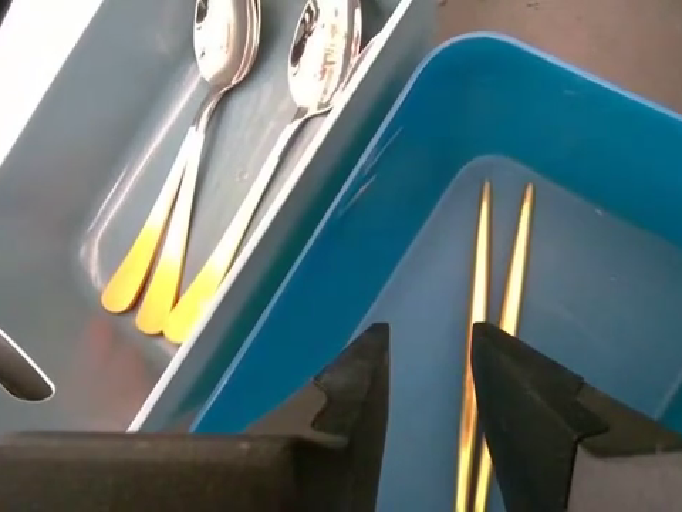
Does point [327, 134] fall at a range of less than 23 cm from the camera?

yes

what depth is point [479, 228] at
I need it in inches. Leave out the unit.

6.9

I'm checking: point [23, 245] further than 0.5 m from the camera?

no

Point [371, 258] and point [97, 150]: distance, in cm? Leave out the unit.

14.7

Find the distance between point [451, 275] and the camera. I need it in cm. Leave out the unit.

17.9

